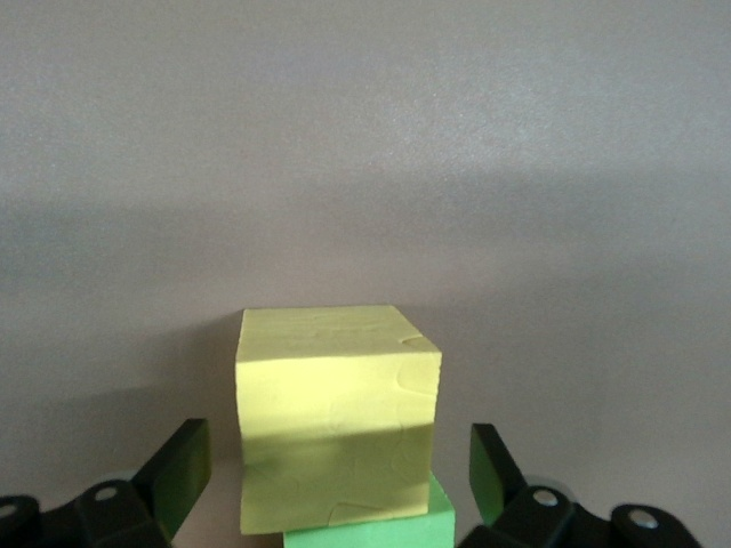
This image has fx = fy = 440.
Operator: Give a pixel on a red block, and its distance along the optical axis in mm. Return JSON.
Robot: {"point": null, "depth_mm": null}
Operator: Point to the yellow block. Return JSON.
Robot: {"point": [338, 429]}
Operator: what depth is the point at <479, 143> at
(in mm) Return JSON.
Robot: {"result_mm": 187}
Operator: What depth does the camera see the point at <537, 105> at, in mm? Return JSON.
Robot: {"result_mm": 189}
